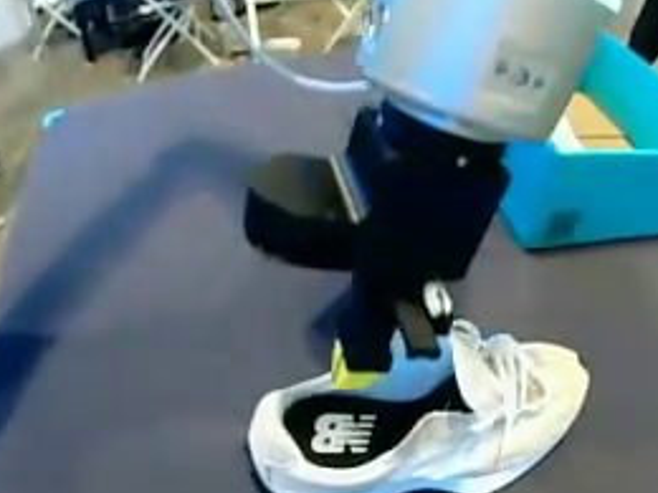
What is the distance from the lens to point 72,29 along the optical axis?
3570mm

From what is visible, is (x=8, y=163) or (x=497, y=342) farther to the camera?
(x=8, y=163)

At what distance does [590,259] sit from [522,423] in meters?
0.29

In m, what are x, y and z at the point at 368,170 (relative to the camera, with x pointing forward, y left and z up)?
(0.246, -0.017, 0.036)

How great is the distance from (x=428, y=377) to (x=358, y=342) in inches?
3.56

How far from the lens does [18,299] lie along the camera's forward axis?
586mm

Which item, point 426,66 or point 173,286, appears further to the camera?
point 173,286

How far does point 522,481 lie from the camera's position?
0.39 meters

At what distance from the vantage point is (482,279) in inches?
21.78

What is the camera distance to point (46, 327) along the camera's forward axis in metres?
0.55

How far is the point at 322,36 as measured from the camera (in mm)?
2938

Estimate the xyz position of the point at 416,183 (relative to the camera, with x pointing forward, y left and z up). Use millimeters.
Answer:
(234, -38, 29)

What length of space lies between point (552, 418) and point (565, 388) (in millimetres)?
28

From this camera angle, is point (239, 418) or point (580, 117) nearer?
point (239, 418)

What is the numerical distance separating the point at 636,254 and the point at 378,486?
44.8 cm

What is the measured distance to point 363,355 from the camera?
313mm

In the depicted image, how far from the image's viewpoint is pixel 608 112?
2.589 ft

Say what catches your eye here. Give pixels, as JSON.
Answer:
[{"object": "shoe", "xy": [416, 428]}]
